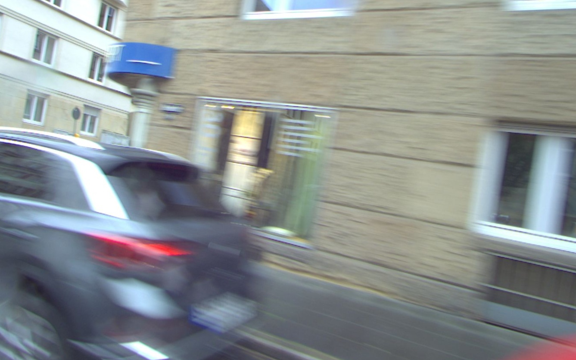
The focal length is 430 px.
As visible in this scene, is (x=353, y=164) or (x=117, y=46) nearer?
(x=353, y=164)

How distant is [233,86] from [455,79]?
3407mm

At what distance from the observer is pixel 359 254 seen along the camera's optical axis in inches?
242

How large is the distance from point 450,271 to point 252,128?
3885 millimetres

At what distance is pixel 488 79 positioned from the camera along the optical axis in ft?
18.7

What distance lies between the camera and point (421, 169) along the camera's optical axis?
19.4ft

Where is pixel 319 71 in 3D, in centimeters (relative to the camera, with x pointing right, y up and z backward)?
(46, 160, -655)

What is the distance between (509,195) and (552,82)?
5.48 ft

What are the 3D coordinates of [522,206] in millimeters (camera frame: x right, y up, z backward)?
(3261, -343, -6395)

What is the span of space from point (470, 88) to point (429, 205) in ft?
5.06

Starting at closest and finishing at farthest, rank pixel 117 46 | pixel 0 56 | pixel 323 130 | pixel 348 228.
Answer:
pixel 348 228
pixel 323 130
pixel 117 46
pixel 0 56

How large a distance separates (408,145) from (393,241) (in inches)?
50.1

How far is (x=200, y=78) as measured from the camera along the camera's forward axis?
24.3 feet

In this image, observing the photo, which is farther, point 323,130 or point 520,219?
point 323,130

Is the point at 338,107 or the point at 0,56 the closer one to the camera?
the point at 338,107

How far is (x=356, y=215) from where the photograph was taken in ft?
20.4

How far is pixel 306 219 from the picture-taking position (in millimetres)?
7046

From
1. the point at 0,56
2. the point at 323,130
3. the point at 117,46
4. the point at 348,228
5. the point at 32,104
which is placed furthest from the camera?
the point at 32,104

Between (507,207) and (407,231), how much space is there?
64.9 inches

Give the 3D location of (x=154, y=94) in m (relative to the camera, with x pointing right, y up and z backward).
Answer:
(-2.54, 1.57, -7.77)

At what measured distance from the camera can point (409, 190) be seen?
19.6 ft

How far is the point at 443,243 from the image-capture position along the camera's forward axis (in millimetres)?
5780

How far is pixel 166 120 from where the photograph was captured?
25.4ft
